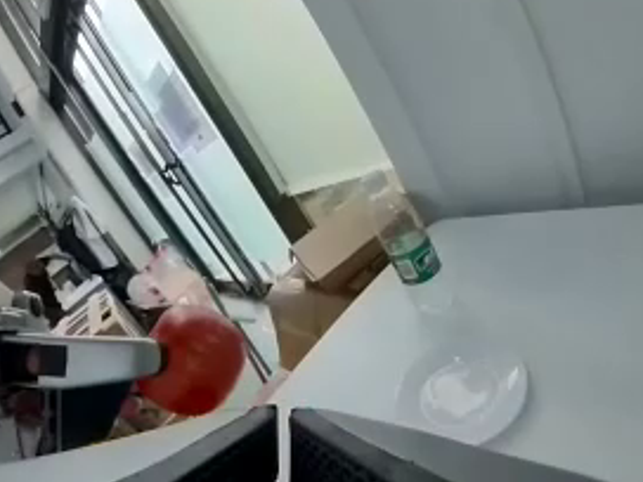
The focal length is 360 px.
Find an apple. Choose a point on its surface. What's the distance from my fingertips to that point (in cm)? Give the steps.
Where the fingertips would meet: pixel (263, 399), depth ≈ 10.7 cm
Apple: pixel (197, 362), depth ≈ 22.1 cm
Forward = object depth − fingertip depth = 22.1 − 10.7 = 11.4 cm
Right of the fingertips ≈ -5.0 cm
Down from the fingertips ≈ 3.3 cm
Straight-line distance = √(forward² + right² + down²) = √(11.4² + (-5.0)² + 3.3²) = 12.9 cm
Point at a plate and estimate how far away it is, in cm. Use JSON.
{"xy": [464, 391], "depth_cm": 35.0}
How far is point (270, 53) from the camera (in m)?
1.162
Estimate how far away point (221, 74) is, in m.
1.396
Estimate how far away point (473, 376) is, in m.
0.356
